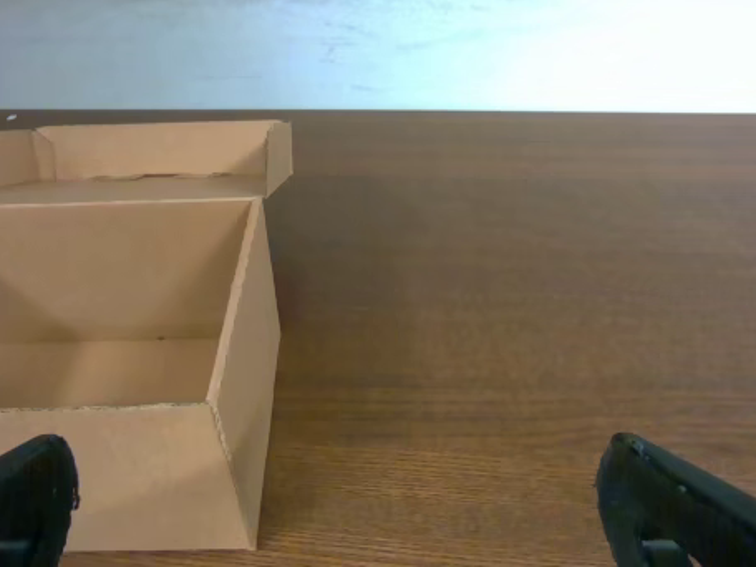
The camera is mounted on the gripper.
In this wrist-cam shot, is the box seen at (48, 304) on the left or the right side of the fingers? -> Left
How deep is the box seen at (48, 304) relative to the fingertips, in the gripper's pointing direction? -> 20.8 cm
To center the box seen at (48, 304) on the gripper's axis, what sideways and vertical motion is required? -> 17.6 cm left, 8.7 cm down
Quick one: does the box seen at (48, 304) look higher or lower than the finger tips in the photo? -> Higher
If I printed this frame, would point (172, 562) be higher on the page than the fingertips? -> No
